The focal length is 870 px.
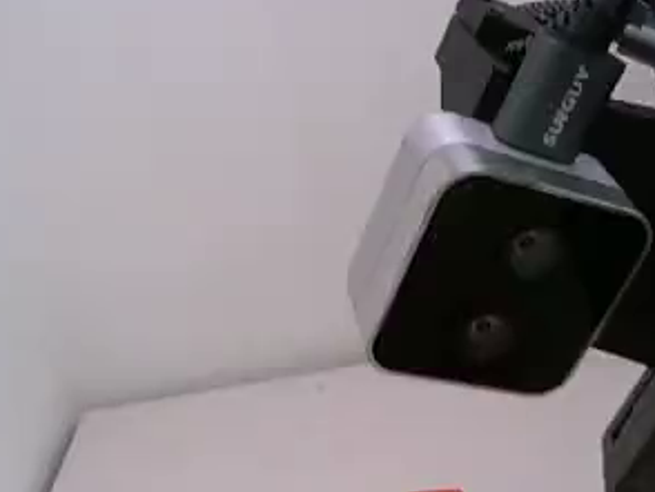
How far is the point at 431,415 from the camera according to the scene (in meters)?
0.863

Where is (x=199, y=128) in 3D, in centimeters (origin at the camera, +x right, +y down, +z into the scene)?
(-12.2, -11.4, 89.2)

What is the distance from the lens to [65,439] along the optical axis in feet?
3.147

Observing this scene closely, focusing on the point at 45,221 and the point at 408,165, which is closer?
the point at 408,165

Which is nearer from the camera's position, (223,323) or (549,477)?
(549,477)

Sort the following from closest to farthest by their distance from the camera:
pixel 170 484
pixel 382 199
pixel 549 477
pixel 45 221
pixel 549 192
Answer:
1. pixel 549 192
2. pixel 382 199
3. pixel 549 477
4. pixel 170 484
5. pixel 45 221

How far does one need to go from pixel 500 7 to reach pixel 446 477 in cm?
65.4

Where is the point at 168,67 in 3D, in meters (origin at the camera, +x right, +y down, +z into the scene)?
(-0.148, -0.168, 0.870)

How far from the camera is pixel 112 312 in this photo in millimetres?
966

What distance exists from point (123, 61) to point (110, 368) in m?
0.335

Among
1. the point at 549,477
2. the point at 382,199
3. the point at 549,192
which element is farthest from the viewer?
the point at 549,477

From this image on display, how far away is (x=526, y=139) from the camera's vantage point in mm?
142

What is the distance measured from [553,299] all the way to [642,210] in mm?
26

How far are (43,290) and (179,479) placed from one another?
10.17 inches

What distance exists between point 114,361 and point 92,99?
11.32 inches

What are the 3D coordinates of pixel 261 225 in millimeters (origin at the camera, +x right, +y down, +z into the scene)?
(-66, -20, 931)

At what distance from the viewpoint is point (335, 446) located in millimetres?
842

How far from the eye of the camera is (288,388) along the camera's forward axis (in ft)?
3.174

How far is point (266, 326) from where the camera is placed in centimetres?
97.5

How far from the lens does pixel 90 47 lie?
864 mm

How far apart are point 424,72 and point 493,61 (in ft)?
2.423

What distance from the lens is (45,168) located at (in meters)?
0.905

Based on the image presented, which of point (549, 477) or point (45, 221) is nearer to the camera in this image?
point (549, 477)
